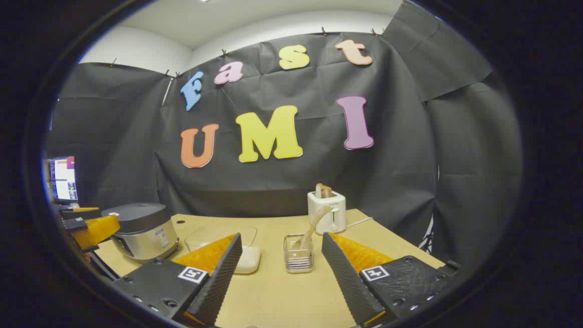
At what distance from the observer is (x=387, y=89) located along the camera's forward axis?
73.7cm

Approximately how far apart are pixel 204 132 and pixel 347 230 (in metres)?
1.037

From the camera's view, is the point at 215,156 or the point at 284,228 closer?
the point at 284,228

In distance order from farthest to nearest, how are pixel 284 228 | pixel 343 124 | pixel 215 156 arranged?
1. pixel 215 156
2. pixel 343 124
3. pixel 284 228

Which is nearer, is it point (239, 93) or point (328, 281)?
point (328, 281)

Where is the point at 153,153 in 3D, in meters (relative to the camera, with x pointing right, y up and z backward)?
(-1.060, 0.116, -0.942)

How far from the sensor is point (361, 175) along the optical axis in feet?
2.619

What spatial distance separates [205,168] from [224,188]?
0.195 m

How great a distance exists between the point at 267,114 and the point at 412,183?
2.947 feet

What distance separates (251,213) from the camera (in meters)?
0.871

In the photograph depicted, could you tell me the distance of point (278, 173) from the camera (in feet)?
2.778

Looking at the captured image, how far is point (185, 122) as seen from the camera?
3.312ft

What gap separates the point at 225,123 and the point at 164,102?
2.638ft

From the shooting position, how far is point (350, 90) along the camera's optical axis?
0.789 metres

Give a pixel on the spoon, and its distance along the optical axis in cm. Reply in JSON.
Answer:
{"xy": [313, 226], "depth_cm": 42.0}

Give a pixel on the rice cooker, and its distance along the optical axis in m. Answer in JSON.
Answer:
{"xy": [142, 231], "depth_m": 0.254}

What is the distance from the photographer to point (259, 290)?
0.848 ft

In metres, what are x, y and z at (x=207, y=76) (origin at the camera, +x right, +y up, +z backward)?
(-0.649, 0.826, -1.035)

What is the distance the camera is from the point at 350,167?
800 millimetres
